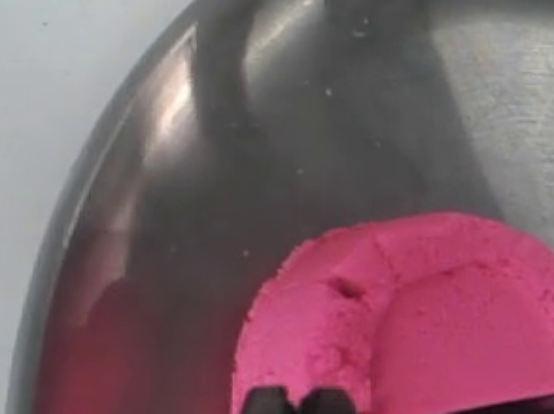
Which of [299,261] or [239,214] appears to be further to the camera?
[239,214]

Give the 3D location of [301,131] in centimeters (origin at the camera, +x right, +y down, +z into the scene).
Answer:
(0.5, -1.6, 20.1)

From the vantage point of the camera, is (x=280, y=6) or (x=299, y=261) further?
(x=280, y=6)

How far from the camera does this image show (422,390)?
0.514 feet

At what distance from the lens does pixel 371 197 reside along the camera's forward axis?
204mm

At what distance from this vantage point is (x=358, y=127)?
208 mm

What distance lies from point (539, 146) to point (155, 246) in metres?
0.102

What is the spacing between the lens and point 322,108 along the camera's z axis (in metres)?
0.206

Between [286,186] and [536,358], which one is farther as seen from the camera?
[286,186]

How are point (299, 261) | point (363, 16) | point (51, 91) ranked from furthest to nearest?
1. point (363, 16)
2. point (51, 91)
3. point (299, 261)

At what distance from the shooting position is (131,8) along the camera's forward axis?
19.9 centimetres

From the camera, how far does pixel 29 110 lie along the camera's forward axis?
183 millimetres

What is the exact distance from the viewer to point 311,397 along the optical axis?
112 mm

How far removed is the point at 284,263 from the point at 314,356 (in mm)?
25

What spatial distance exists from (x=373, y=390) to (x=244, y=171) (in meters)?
0.059

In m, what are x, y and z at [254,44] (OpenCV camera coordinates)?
(-0.005, -0.035, 0.198)

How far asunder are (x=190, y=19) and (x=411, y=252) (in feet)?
0.217

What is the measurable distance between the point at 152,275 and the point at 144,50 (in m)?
0.051

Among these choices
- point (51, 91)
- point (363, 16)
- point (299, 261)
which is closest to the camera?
point (299, 261)

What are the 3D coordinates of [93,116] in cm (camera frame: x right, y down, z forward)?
(-3.7, -1.8, 18.8)

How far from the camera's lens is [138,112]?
179 millimetres

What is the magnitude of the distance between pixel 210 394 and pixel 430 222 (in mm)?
52

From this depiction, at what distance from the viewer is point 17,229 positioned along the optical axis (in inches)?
6.86
